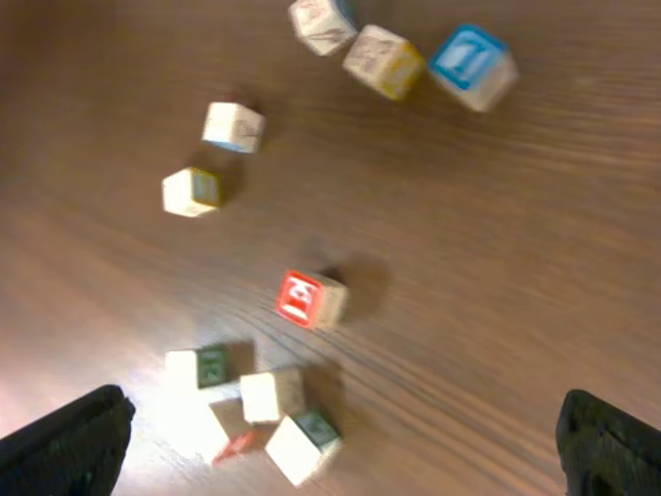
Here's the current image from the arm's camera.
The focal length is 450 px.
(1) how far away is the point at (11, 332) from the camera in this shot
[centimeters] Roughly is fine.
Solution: 56 cm, roughly.
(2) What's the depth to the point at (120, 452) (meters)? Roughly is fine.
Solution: That's 0.09 m.
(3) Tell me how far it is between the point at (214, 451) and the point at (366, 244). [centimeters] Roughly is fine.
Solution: ~18 cm
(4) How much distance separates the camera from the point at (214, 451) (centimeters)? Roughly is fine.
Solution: Its depth is about 31 cm.
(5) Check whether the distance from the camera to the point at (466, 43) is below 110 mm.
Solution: Nope.
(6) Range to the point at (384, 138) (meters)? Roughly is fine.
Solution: Estimated at 0.30 m.
